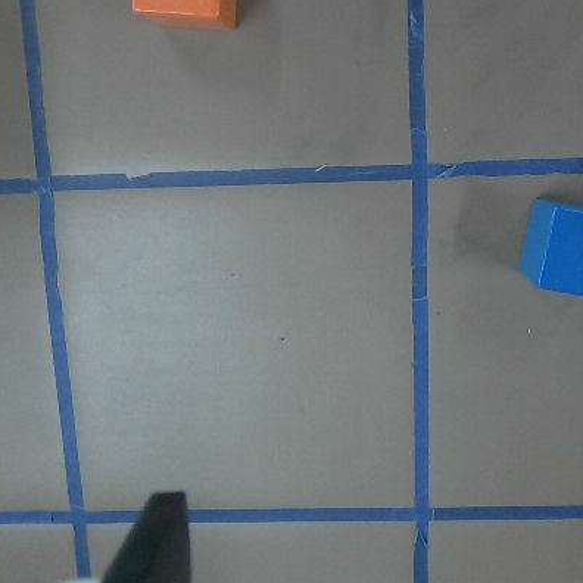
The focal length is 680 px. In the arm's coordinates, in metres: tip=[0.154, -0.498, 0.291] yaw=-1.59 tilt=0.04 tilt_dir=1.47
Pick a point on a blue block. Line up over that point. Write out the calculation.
Blue block: pixel (579, 248)
Going straight down, the gripper lands at: (378, 295)
Error right in the picture: about 0.115 m
Error up in the picture: about 0.034 m
Picture right, in the arm's axes = (cos(yaw), sin(yaw)) = (cos(-1.59), sin(-1.59)) = (-0.019, -1.000)
Picture up, in the arm's axes = (-sin(yaw), cos(yaw)) = (1.000, -0.019)
Move = error right * picture right + error up * picture up = 0.115 * (-0.019, -1.000) + 0.034 * (1.000, -0.019) = (0.032, -0.116) m
New position = tip + move = (0.154, -0.498) + (0.032, -0.116) = (0.186, -0.614) m
Distance to move = sqrt(0.032^2 + (-0.116)^2) = 0.120 m
Lined up before the move (within 0.02 m)? 0.120 >= 0.02, so no
